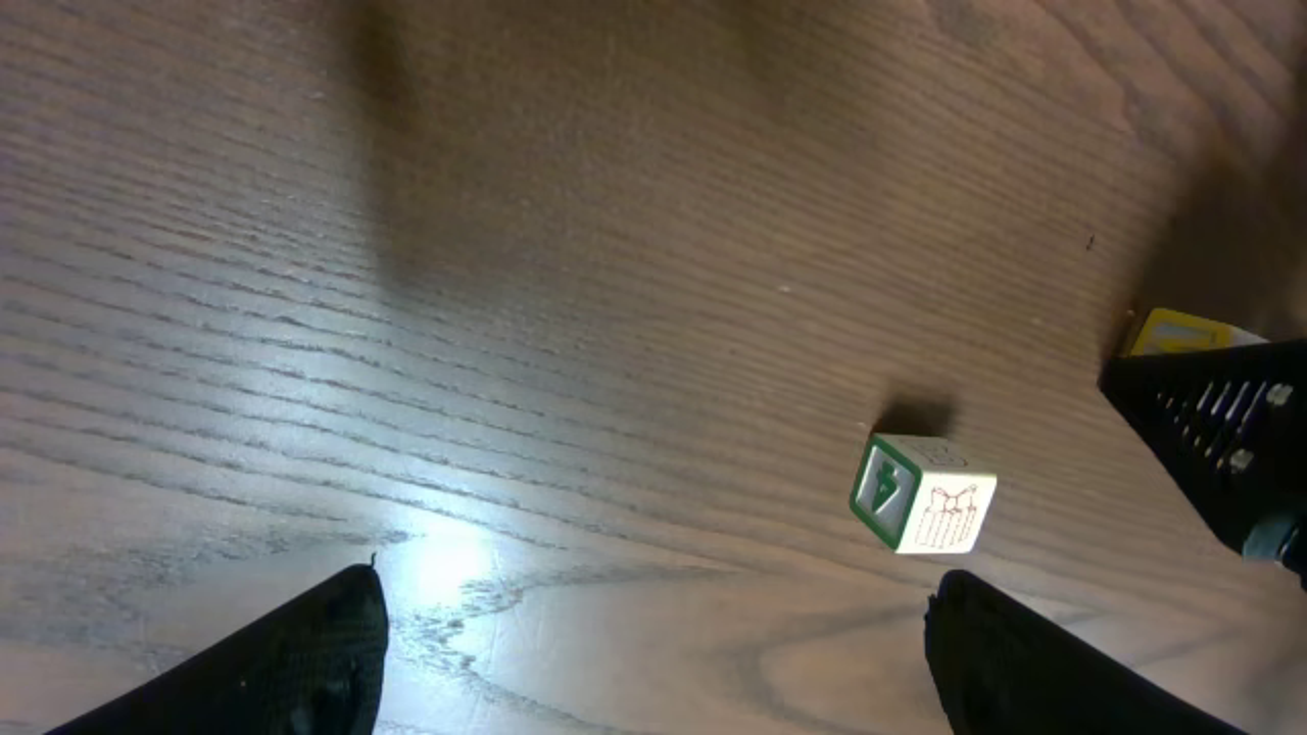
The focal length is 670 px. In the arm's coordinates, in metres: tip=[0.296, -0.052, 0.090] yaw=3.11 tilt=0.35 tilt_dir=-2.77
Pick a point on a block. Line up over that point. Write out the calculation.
Block: pixel (924, 488)
Spot straight below the gripper: (540, 379)
Error right in the picture ≈ 0.110 m
Error up in the picture ≈ -0.036 m
Picture right, in the arm's axes = (cos(yaw), sin(yaw)) = (cos(3.11), sin(3.11)) = (-1.000, 0.032)
Picture up, in the arm's axes = (-sin(yaw), cos(yaw)) = (-0.032, -1.000)
Move = error right × picture right + error up × picture up = 0.110 × (-1.000, 0.032) + (-0.036) × (-0.032, -1.000) = (-0.109, 0.040) m
Target = tip + move = (0.296, -0.052) + (-0.109, 0.040) = (0.187, -0.012) m
Length of the move = √((-0.109)² + 0.040²) = 0.116 m
Lined up already (within 0.02 m)? 0.116 ≥ 0.02, so no
